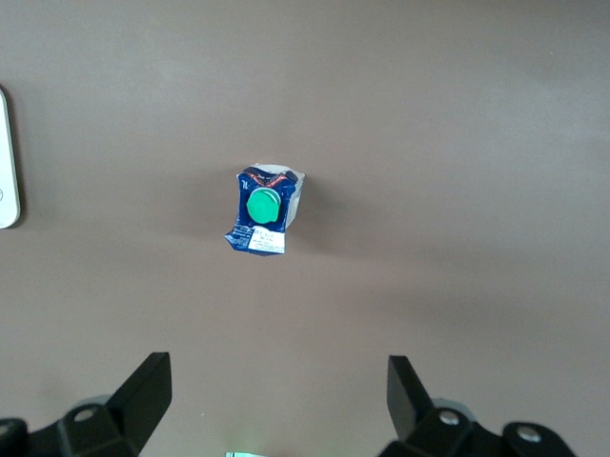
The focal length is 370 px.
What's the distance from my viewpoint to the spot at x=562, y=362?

It's about 0.601 m away.

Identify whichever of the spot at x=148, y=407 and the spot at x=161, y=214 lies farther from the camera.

That would be the spot at x=161, y=214.

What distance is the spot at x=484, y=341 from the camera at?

The depth is 0.596 m.

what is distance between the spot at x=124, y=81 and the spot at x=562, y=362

0.808 m

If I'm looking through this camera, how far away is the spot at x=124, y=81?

Around 0.519 m.

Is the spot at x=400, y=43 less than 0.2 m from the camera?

nope

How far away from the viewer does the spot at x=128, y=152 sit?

0.542 m.

